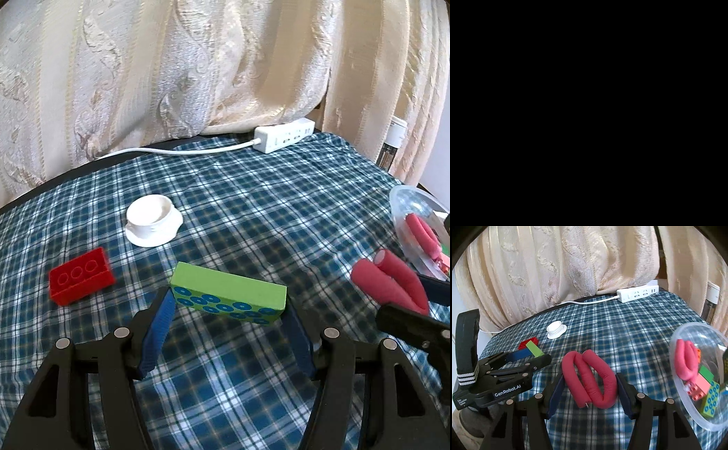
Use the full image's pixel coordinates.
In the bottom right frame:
Quick check: width of the folded pink foam roller @ (590, 377) (cm)? Just the number. Answer: 5.1
If I'm looking through this camera, how far away is the folded pink foam roller @ (590, 377) (cm)? Just the number. Answer: 11.6
